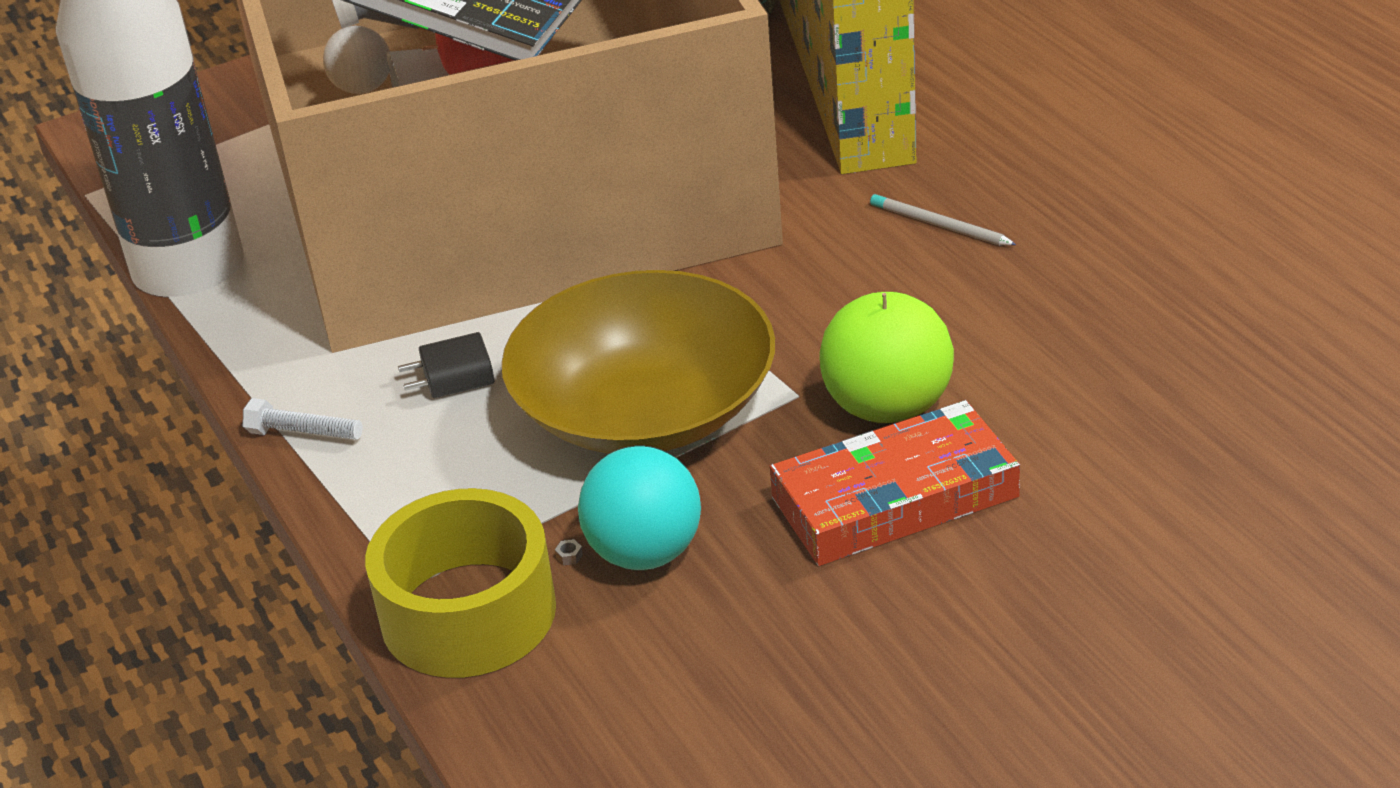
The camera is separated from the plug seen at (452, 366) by 4.2 feet.
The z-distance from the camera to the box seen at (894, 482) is 3.8 feet.
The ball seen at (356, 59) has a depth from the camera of 4.8 feet.
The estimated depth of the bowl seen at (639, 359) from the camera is 4.3 feet.
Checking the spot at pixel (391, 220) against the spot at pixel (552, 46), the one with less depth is the spot at pixel (391, 220).
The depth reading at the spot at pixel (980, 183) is 4.7 feet.
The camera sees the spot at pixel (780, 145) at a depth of 4.9 feet.
